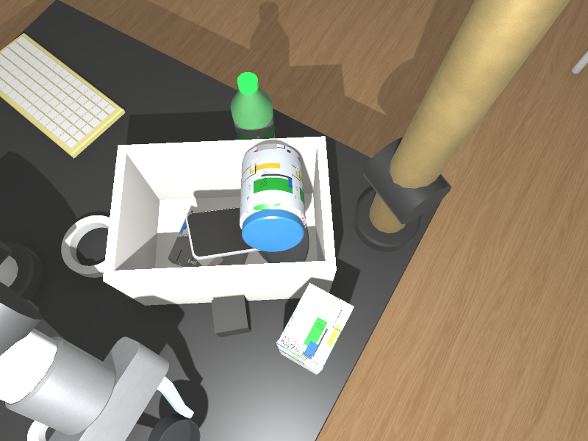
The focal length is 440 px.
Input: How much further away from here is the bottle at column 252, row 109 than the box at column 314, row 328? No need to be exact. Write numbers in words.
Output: Twelve centimetres.
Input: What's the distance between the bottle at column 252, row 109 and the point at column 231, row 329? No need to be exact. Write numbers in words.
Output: Thirty-three centimetres.
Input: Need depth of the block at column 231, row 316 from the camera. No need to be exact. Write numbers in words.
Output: Sixty-seven centimetres.
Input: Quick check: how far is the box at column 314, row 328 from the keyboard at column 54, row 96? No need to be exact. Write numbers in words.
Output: Sixty-nine centimetres.
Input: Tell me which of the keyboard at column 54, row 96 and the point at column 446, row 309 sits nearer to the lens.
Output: The keyboard at column 54, row 96.
